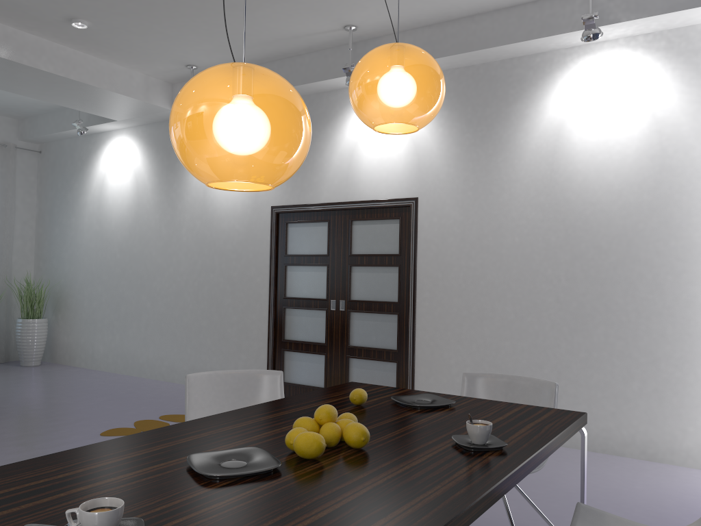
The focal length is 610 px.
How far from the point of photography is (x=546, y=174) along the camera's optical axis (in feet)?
16.3

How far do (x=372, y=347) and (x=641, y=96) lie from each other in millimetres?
3129

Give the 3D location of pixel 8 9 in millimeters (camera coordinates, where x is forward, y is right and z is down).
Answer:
(5107, -2877, -2134)

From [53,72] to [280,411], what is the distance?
195 inches

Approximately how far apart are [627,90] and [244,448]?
13.8 feet

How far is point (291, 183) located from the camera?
6415 mm

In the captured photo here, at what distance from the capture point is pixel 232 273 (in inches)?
269

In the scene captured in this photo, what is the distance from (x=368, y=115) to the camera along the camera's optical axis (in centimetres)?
218

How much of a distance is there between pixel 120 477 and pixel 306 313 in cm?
476

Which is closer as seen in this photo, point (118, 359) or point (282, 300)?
point (282, 300)

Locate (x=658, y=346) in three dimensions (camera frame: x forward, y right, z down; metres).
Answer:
(4.47, 2.27, 0.61)

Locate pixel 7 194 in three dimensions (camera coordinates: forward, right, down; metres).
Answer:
(8.60, -4.86, -0.96)

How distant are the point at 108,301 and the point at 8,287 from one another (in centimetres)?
175

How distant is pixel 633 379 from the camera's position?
15.0ft

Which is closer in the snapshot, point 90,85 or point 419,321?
point 419,321

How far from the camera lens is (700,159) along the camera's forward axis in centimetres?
437

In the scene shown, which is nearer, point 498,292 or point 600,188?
point 600,188

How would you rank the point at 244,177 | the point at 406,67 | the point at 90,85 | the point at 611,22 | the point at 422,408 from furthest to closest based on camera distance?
the point at 90,85, the point at 611,22, the point at 422,408, the point at 406,67, the point at 244,177

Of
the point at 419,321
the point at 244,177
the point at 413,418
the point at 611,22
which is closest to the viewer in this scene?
the point at 244,177

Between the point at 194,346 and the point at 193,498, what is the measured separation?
5914 millimetres

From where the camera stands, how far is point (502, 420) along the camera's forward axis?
7.44ft

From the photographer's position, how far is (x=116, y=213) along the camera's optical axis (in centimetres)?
800

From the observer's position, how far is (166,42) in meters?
5.75
